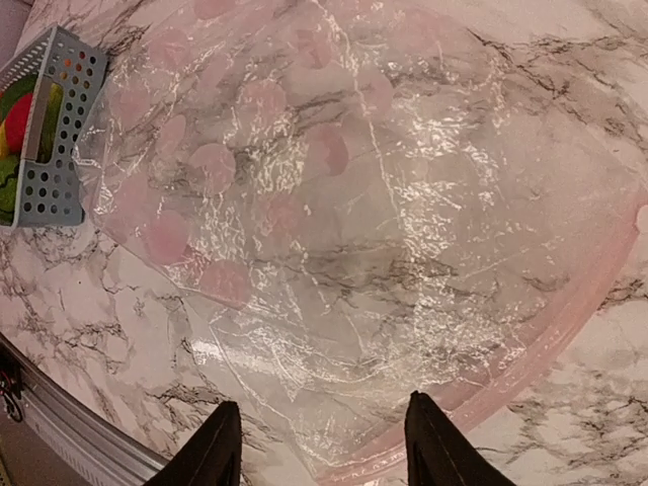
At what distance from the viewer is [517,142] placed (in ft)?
0.570

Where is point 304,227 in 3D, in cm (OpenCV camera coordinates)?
(-0.7, -0.8, 21.9)

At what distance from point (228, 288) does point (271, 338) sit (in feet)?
0.155

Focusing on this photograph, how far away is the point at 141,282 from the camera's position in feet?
0.892

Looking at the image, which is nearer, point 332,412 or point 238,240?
point 332,412

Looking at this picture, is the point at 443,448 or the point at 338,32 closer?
the point at 443,448

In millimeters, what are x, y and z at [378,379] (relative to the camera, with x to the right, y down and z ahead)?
(38, 85, 200)

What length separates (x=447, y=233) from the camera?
0.189 m

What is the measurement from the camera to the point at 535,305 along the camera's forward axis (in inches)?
6.66

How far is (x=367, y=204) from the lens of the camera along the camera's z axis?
0.206m

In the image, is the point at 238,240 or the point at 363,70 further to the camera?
the point at 238,240

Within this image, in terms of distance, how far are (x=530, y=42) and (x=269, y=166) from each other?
193 millimetres

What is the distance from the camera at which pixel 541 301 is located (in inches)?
6.61

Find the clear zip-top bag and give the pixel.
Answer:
(385,203)

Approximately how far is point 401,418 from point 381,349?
4.8cm

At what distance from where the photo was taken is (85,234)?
1.004ft

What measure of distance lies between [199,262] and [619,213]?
0.927 feet

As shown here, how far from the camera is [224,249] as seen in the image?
240 mm
